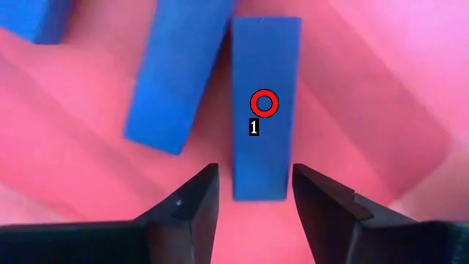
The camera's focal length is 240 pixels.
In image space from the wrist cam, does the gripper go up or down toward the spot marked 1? up
